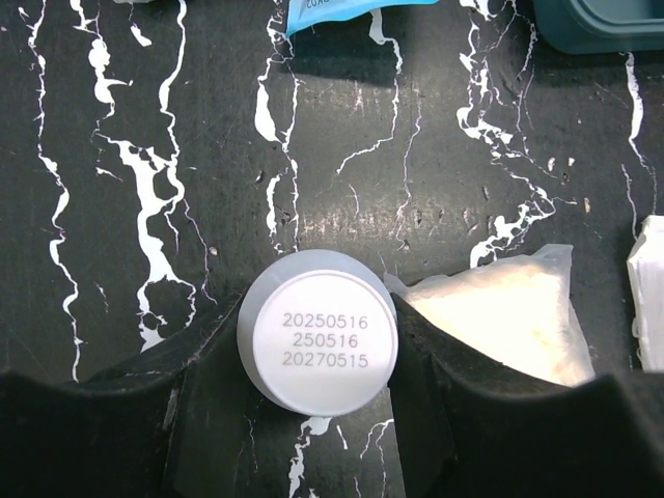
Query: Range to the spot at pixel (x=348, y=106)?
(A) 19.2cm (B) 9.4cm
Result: A
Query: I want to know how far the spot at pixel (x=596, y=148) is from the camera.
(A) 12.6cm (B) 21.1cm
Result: B
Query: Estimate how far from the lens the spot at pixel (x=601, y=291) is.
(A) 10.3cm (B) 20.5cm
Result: B
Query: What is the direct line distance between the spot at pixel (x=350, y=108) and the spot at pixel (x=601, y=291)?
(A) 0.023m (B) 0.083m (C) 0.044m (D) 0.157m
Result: D
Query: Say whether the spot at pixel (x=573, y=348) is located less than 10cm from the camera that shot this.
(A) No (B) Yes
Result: A
